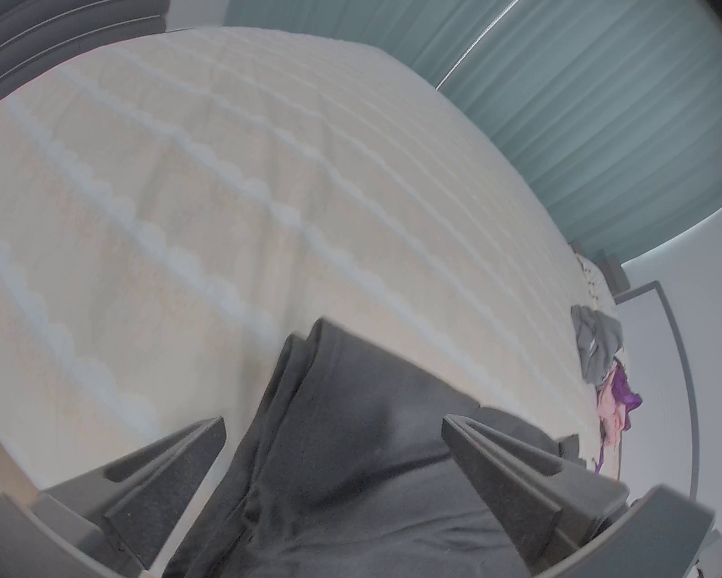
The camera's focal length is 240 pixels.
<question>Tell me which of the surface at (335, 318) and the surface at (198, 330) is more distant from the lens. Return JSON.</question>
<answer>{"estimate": "surface at (335, 318)"}</answer>
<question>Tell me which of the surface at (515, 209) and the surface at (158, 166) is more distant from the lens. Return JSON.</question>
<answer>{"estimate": "surface at (515, 209)"}</answer>
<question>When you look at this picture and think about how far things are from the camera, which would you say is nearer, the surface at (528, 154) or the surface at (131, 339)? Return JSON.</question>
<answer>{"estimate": "surface at (131, 339)"}</answer>
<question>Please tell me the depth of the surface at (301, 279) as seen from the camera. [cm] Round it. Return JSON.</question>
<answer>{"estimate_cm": 15}</answer>
